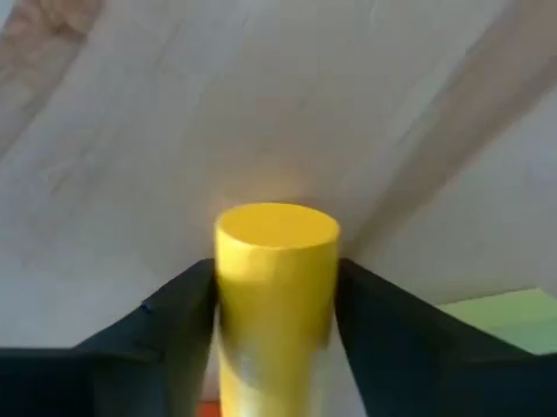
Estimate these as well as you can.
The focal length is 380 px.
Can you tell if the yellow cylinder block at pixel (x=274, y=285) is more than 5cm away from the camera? yep
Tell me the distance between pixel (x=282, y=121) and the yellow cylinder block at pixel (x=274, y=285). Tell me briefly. Roughly 4.3cm in a straight line.
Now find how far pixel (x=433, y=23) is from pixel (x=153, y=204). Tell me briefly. Around 8.7cm, point to point.
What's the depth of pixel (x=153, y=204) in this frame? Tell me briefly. Close to 10.0cm.
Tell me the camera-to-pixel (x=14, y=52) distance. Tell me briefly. Pixel (x=14, y=52) sits about 8.2cm away.
